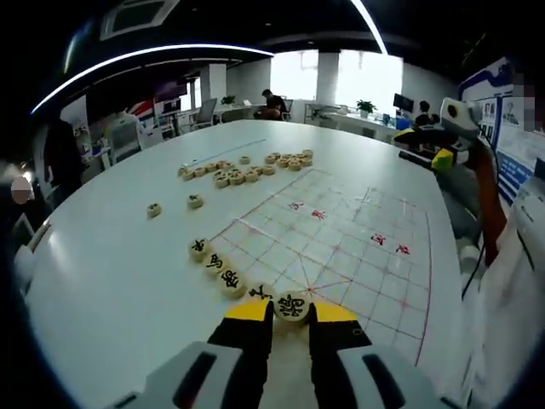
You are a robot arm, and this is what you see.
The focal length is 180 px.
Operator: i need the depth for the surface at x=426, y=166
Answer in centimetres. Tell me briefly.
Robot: The distance between the lens and the surface at x=426, y=166 is 49.2 cm.
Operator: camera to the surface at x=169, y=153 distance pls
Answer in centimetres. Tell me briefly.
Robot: From the lens, the surface at x=169, y=153 is about 51.0 cm away.
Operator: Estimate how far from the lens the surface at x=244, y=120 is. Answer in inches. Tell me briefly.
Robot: The estimated depth of the surface at x=244, y=120 from the camera is 42.8 in.
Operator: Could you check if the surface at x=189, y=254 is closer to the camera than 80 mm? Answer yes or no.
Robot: No
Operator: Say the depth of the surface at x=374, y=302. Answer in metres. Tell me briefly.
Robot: Relative to the camera, the surface at x=374, y=302 sits at a depth of 0.140 m.
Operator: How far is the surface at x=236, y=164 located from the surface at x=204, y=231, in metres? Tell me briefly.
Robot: The straight-line distance between the surface at x=236, y=164 and the surface at x=204, y=231 is 0.231 m.
